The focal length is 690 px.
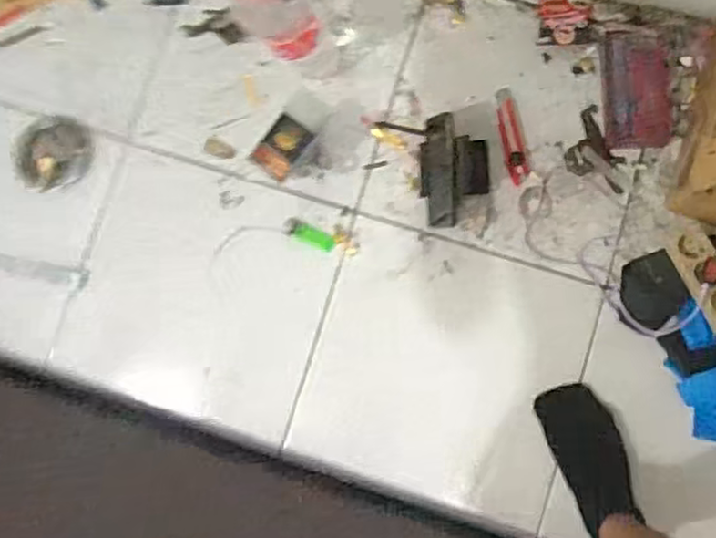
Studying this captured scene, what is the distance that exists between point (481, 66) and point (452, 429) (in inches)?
22.34

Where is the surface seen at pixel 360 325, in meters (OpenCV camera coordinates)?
(0.008, 0.084, 1.100)

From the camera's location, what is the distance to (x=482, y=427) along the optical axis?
1082 mm

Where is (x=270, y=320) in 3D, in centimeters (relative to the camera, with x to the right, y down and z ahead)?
(-13.1, 7.4, 111.4)

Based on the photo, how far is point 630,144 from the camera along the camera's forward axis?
99.9 centimetres

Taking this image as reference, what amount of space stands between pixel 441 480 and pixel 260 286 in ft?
1.336

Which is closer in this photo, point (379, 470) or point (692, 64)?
point (692, 64)

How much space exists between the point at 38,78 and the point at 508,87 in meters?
0.784

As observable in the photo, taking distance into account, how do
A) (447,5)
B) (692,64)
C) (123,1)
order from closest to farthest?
1. (692,64)
2. (447,5)
3. (123,1)

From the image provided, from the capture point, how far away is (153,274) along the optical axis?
116.5 cm

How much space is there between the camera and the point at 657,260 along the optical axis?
0.970 m

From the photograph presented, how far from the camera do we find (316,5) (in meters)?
1.103

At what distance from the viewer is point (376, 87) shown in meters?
1.079

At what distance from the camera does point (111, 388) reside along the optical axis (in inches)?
47.97

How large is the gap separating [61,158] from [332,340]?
54.1 cm

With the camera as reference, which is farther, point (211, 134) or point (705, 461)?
point (211, 134)

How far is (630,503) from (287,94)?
2.681 feet

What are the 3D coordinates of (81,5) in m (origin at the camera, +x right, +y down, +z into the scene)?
(-0.460, -0.446, 1.176)

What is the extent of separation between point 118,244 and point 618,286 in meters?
0.786

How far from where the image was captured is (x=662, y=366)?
3.229ft

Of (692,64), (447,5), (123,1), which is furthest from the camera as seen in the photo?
(123,1)

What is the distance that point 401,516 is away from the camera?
3.729 feet

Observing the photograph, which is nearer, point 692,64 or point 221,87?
point 692,64
